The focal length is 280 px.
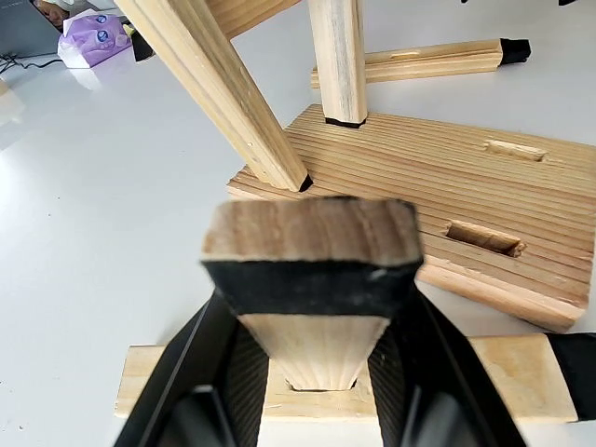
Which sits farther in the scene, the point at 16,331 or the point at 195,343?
the point at 16,331

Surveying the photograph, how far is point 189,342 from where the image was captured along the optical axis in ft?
0.21

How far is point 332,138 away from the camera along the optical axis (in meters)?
0.24

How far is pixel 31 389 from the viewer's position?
165mm

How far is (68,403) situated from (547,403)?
236 mm

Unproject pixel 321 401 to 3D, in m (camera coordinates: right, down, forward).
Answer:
(0.006, 0.068, 0.120)

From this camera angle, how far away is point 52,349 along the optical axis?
181mm

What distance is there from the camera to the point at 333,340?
0.06 m

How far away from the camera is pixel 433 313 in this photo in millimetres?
70

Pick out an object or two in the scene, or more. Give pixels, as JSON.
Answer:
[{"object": "short crossbar", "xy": [312, 280]}]

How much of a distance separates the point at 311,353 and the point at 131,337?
0.16 m

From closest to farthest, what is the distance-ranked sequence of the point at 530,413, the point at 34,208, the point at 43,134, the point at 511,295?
1. the point at 530,413
2. the point at 511,295
3. the point at 34,208
4. the point at 43,134

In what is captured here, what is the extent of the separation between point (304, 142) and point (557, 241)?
0.597 feet

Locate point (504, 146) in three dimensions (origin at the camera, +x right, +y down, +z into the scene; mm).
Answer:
(141, -68, 203)

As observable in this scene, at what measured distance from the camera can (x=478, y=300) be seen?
0.525 ft

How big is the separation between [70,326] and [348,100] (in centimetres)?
26.4

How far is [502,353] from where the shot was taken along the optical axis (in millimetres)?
117

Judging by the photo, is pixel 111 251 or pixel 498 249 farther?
pixel 111 251
